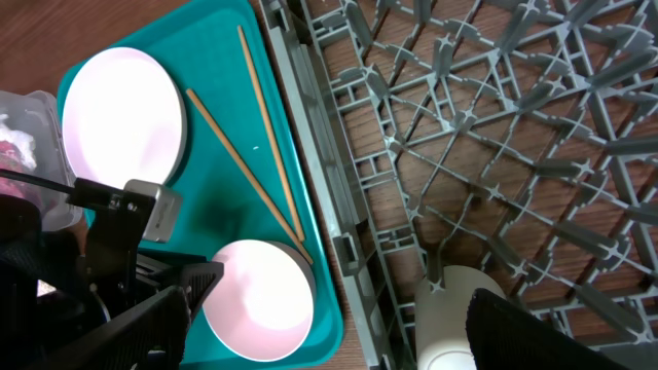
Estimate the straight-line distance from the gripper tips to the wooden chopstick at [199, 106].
Roughly 33.6 centimeters.
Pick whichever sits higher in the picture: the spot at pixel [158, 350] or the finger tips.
The finger tips.
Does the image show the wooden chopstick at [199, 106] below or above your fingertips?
Above.
